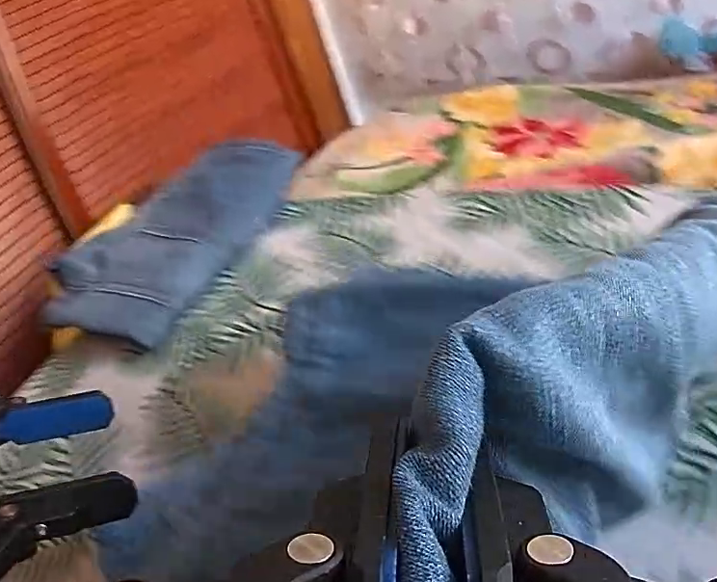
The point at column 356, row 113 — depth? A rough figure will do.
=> 2.6 metres
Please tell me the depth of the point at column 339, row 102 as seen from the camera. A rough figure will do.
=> 2.5 metres
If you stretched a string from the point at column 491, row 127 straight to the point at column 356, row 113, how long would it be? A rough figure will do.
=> 1.2 metres
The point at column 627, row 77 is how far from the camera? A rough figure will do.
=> 1.9 metres
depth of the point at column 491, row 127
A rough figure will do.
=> 1.4 metres
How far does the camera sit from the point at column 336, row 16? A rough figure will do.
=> 2.3 metres
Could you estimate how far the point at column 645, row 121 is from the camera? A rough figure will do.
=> 1.2 metres
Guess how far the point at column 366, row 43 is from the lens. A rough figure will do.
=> 2.3 metres
